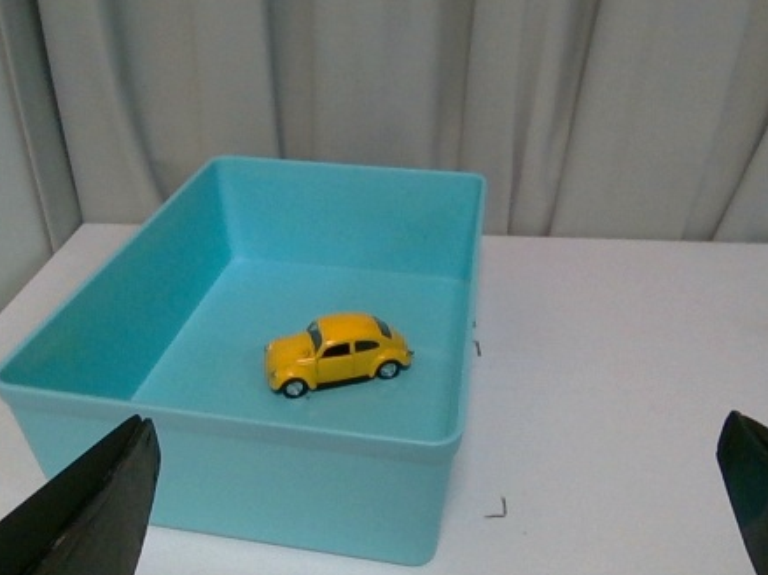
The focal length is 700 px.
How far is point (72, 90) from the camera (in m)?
0.62
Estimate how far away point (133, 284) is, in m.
0.46
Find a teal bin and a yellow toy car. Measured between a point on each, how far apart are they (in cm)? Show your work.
Teal bin: at (266, 247), depth ≈ 63.0 cm
Yellow toy car: at (349, 345), depth ≈ 47.2 cm
Difference across the image ≈ 10.6 cm
Depth difference = 63.0 - 47.2 = 15.8 cm
Distance = sqrt(difference across the image^2 + depth difference^2) = sqrt(10.6^2 + 15.8^2) = 19.0 cm
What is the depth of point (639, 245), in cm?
68.8
